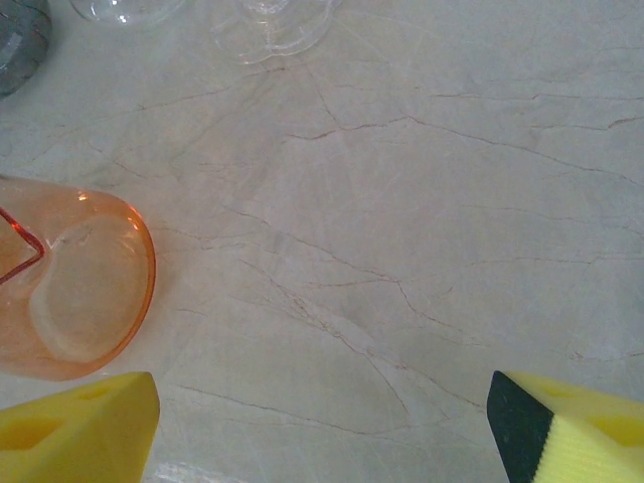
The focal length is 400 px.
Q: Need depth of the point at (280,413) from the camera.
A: around 18.4 cm
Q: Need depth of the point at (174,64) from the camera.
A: around 25.8 cm
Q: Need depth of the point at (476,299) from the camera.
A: around 17.5 cm
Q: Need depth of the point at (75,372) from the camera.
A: around 21.6 cm
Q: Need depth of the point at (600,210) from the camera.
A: around 17.1 cm
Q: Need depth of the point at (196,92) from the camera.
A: around 24.7 cm
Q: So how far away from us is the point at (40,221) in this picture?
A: around 25.0 cm
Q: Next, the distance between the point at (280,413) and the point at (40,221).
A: around 19.6 cm
